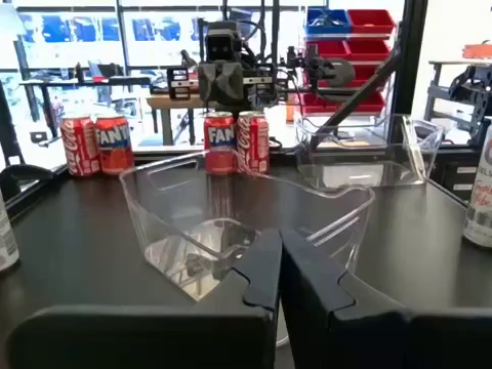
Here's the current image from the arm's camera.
Looking at the picture, what's the actual width of the Coke can at <77, 126> (metres)?
0.059 metres
length the Coke can at <77, 126> please
(in metres)
0.127 metres
Say the depth of the red can at <114, 133>. (in metres)
0.676 metres
